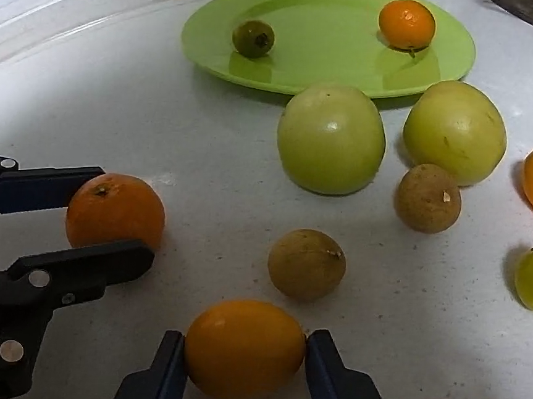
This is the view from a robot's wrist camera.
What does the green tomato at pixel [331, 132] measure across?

about 0.046 meters

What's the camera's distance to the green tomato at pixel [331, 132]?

about 0.144 meters

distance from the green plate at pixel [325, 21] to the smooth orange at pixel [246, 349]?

about 0.277 meters

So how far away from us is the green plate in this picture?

about 0.273 meters

